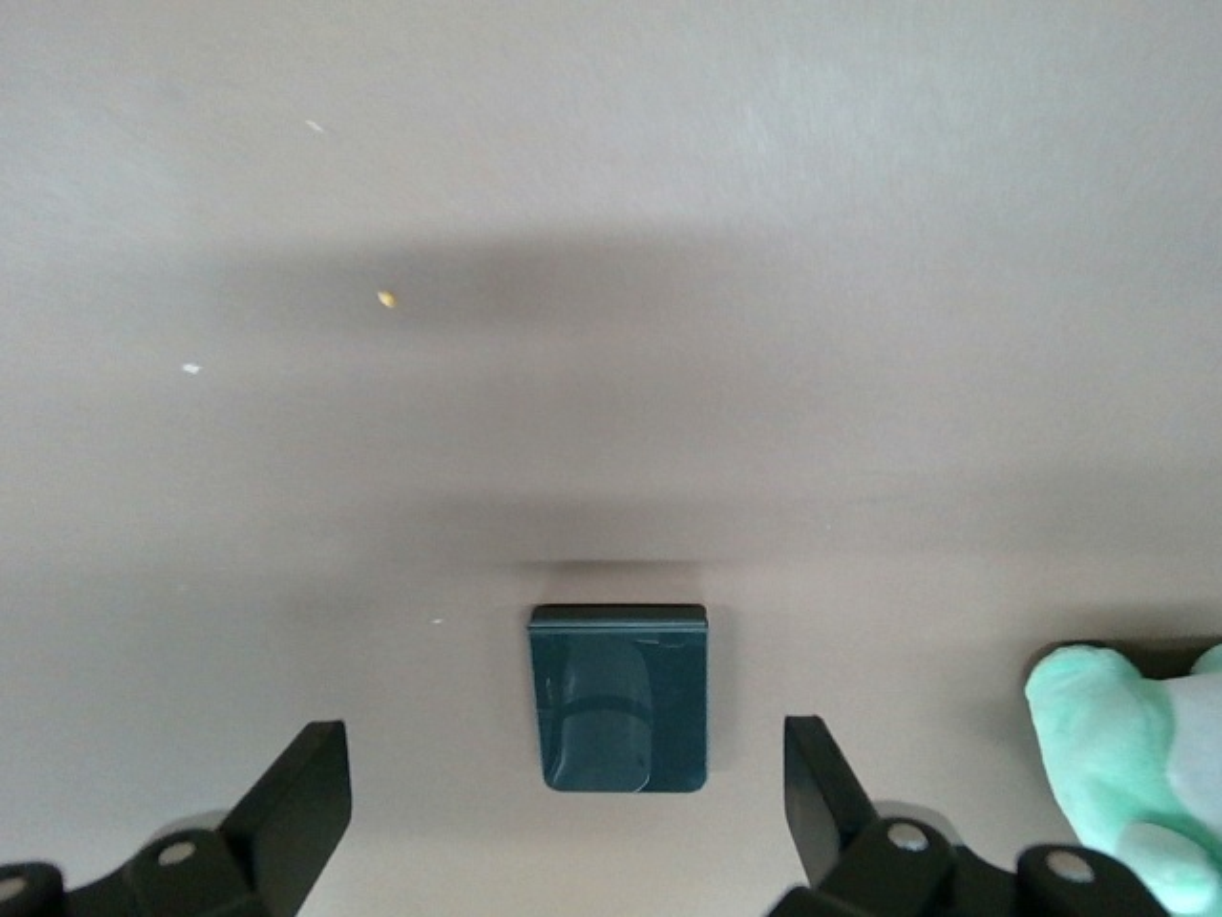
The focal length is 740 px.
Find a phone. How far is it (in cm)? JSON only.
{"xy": [621, 698], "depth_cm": 29.1}
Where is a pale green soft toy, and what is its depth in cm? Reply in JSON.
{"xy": [1127, 767], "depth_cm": 23.5}
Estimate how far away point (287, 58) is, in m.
0.236
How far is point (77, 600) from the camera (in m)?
0.310
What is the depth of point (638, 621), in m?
0.282
